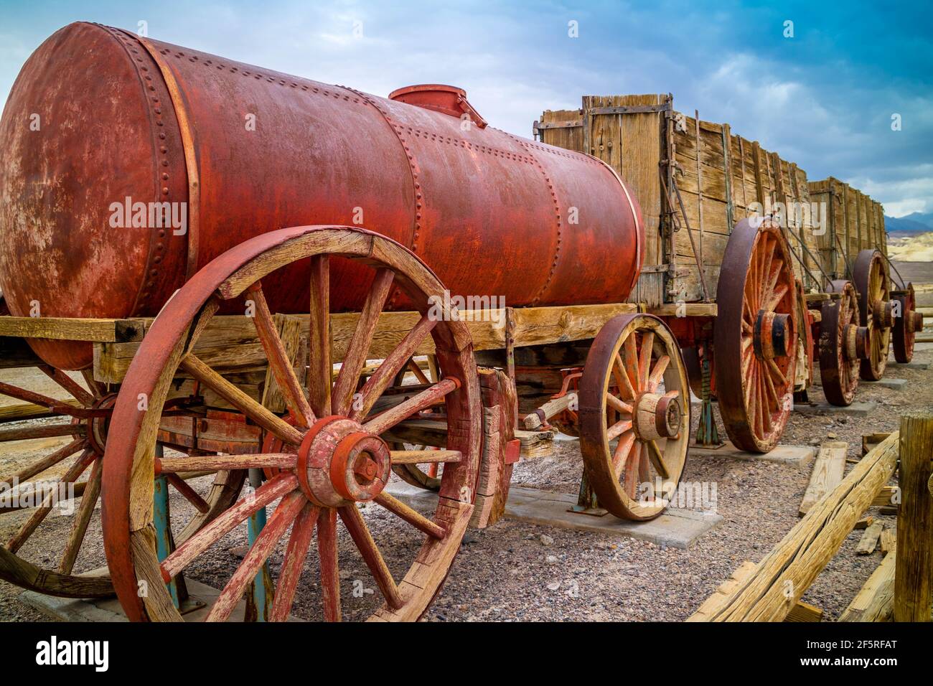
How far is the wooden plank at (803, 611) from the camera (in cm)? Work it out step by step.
Edge pixels: (785, 617), (823, 617)
True span: about 17.0 cm
Apparent span = 823 - 785 = 38 px
Focal length: about 720 px
Depth = focal length * true span / apparent span = 720 * 17.0 / 38 = 322.1 cm
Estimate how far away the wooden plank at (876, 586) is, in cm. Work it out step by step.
Edge pixels: (894, 551), (842, 621)
True span: about 39.7 cm
Apparent span = sqrt((894 - 842)^2 + (621 - 551)^2) = 87 px
Depth = focal length * true span / apparent span = 720 * 39.7 / 87 = 328.6 cm
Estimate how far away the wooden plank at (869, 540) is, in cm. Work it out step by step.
Edge pixels: (877, 522), (862, 555)
True span: about 21.8 cm
Apparent span = sqrt((877 - 862)^2 + (555 - 522)^2) = 36 px
Depth = focal length * true span / apparent span = 720 * 21.8 / 36 = 436.0 cm
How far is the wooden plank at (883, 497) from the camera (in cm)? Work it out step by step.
Edge pixels: (871, 504), (898, 504)
True span: about 17.7 cm
Apparent span = 898 - 871 = 27 px
Depth = focal length * true span / apparent span = 720 * 17.7 / 27 = 472.0 cm
